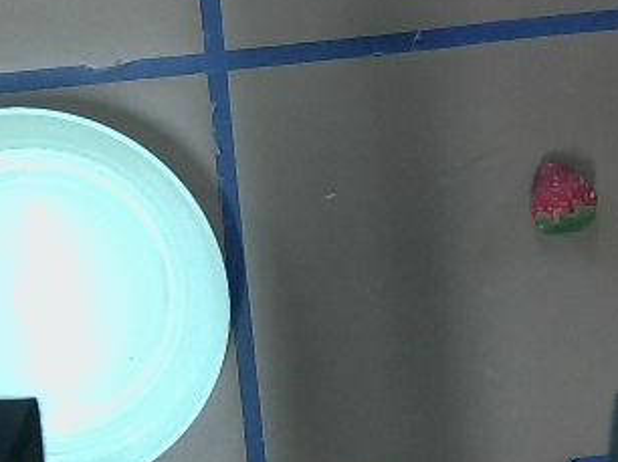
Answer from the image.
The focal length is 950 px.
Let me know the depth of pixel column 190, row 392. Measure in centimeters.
47.7

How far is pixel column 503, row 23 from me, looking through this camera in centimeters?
46.4

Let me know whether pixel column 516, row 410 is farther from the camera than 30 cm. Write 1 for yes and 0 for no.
1

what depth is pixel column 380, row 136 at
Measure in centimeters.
47.2

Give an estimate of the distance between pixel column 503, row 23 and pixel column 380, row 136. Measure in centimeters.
8.1

